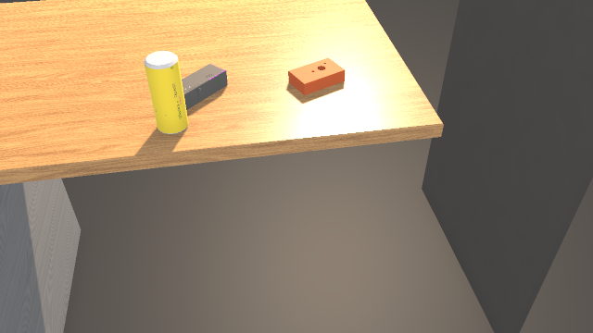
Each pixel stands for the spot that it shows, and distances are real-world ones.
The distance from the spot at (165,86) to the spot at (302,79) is 10.6 inches.
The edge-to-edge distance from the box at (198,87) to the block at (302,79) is 4.6 inches.
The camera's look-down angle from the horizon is 41 degrees.
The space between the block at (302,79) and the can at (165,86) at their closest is 8.5 inches.
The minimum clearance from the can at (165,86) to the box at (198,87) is 0.5 inches.
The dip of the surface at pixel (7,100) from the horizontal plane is 0 degrees.
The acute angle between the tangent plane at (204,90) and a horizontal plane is 89 degrees.
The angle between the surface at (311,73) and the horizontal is 0 degrees.
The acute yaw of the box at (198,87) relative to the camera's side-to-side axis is 52 degrees.
